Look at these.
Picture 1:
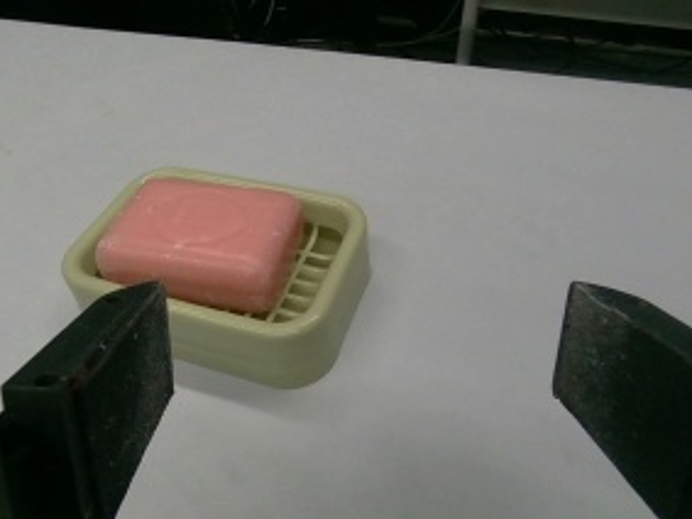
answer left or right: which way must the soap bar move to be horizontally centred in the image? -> right
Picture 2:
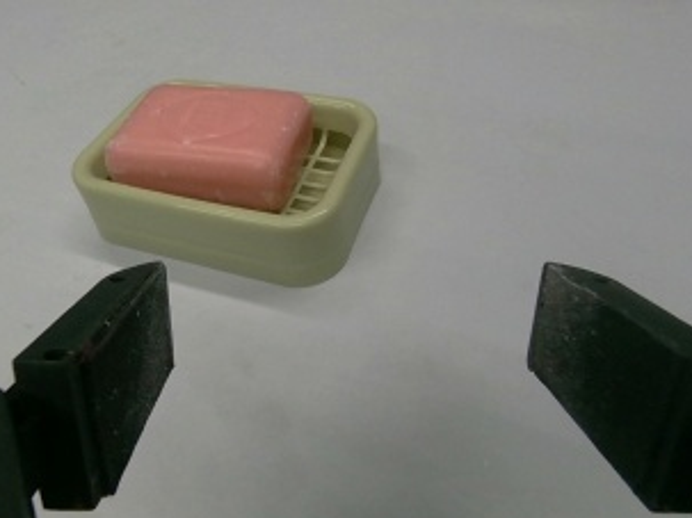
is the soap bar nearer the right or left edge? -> left
